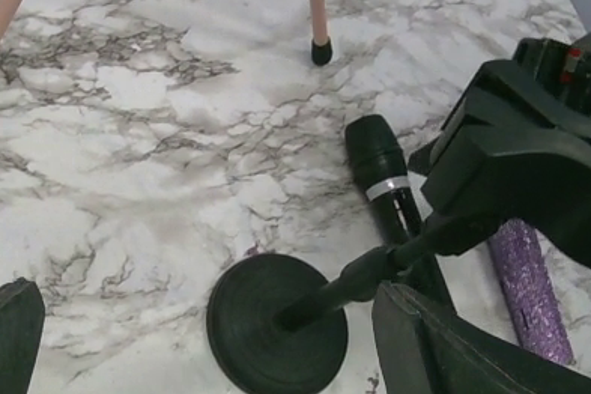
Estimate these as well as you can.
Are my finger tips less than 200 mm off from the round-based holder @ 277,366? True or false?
false
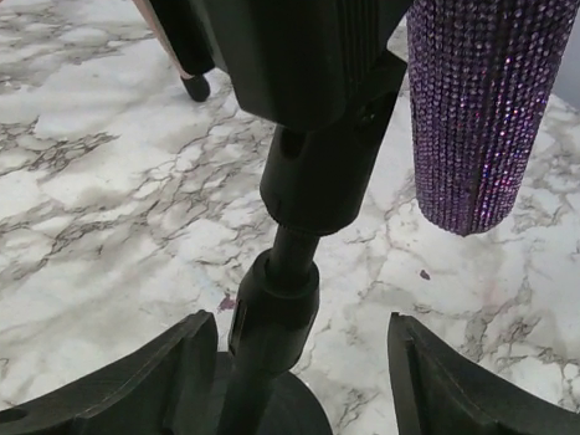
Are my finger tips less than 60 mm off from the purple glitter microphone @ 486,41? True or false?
false
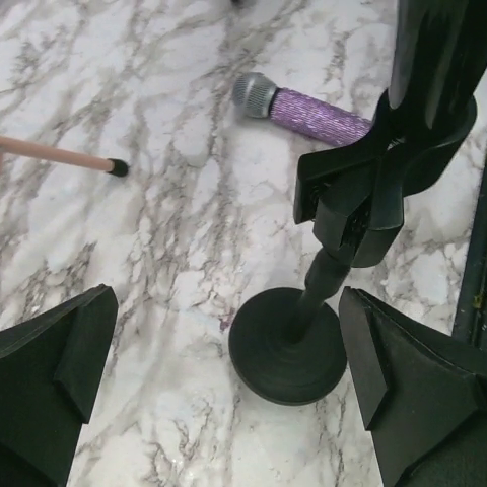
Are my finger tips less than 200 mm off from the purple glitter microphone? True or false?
false
